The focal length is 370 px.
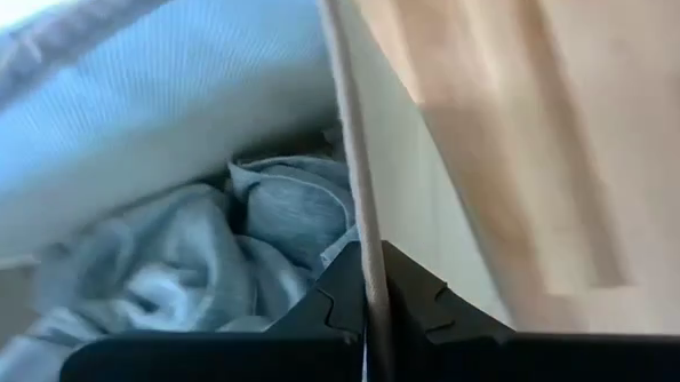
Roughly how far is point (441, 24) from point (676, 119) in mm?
140

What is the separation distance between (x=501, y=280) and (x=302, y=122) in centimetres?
15.7

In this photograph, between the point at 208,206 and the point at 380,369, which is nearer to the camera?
the point at 380,369

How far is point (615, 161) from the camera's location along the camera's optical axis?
21.1cm

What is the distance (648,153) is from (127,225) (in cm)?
29.8

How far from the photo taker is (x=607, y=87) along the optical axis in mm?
210

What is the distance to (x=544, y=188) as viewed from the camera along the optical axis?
22.2cm

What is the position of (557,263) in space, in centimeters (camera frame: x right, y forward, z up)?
(13.1, 22.3, -4.4)

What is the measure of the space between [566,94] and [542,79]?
0.052ft

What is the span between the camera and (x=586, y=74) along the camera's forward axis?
0.213m

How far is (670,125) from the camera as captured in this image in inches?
7.98

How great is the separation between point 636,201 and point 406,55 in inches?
6.28

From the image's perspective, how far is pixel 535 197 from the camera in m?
0.224

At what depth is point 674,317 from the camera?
0.679ft

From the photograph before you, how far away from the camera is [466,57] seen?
231mm

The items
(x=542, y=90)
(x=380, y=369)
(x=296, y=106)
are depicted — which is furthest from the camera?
(x=542, y=90)

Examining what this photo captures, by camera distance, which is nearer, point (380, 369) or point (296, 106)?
point (380, 369)

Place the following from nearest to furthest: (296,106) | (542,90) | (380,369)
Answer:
(380,369) < (296,106) < (542,90)

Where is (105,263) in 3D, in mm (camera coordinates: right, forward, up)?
(-136, 210, -42)

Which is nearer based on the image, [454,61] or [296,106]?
[296,106]

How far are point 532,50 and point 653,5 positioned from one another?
0.201 feet

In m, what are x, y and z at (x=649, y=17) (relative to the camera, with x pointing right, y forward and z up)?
(0.169, 0.203, 0.094)

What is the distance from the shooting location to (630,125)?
0.208 metres
